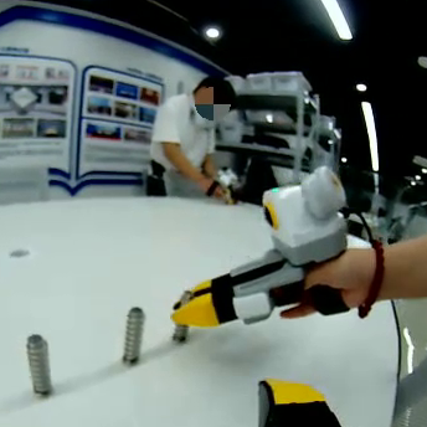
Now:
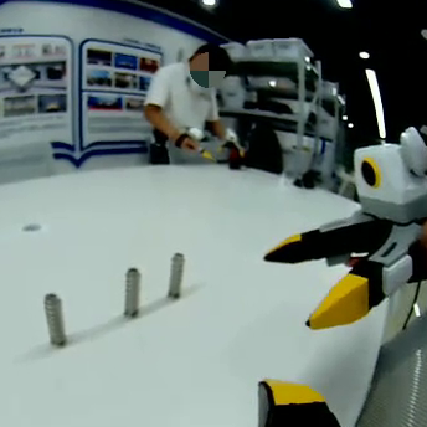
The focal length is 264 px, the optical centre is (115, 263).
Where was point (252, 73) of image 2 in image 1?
[250, 107]
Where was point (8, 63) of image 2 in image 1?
[10, 83]
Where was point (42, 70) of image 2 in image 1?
[44, 93]
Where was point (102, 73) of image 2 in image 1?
[103, 101]
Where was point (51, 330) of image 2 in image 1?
[34, 377]
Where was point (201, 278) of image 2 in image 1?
hidden
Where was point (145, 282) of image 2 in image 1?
[148, 324]
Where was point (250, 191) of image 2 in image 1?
[248, 226]
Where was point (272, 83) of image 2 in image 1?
[269, 118]
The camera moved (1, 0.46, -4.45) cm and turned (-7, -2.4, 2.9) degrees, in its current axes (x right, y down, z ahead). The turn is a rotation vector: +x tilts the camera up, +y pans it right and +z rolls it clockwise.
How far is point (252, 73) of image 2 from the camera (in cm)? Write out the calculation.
In image 1: (250, 107)
Lens distortion: too large to triangulate
Depth ~ 200.9 cm
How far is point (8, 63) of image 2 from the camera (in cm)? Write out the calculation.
In image 1: (10, 83)
Lens distortion: too large to triangulate
Depth ~ 153.6 cm
